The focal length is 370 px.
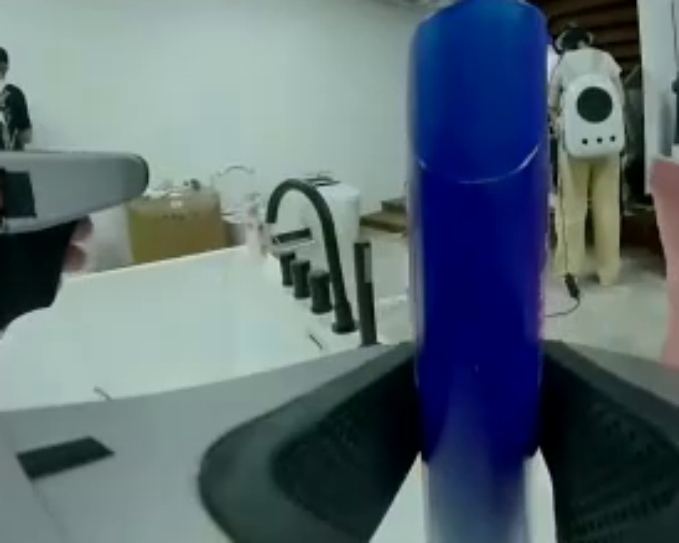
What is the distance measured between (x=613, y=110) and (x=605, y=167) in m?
0.392

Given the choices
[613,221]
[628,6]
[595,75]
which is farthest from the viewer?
[628,6]

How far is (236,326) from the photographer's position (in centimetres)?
138.7

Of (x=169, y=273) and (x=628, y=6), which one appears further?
(x=628, y=6)

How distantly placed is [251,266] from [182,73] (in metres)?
2.509

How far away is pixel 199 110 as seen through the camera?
3.065m

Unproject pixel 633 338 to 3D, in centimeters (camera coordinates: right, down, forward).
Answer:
(118.2, 36.8, 129.8)

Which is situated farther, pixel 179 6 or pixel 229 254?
pixel 179 6

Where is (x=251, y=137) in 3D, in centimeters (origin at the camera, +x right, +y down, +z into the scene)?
(-83.0, -113.7, 334.2)

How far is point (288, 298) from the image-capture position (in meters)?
0.957

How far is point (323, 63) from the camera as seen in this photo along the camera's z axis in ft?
11.245

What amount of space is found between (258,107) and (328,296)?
2.948 metres

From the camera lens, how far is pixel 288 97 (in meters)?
3.386

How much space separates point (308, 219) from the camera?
3695 millimetres

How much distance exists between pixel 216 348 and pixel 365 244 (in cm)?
93.8

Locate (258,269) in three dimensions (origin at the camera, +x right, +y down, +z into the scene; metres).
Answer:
(-0.237, -0.004, 1.183)

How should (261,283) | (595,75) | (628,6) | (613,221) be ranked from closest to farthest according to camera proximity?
(261,283), (595,75), (613,221), (628,6)

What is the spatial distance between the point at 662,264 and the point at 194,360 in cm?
248.1

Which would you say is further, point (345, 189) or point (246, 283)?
point (345, 189)

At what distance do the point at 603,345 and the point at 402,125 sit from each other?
11.352ft

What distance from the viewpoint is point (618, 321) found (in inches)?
56.70

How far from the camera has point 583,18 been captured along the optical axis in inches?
103.11

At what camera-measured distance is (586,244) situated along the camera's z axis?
6.229ft
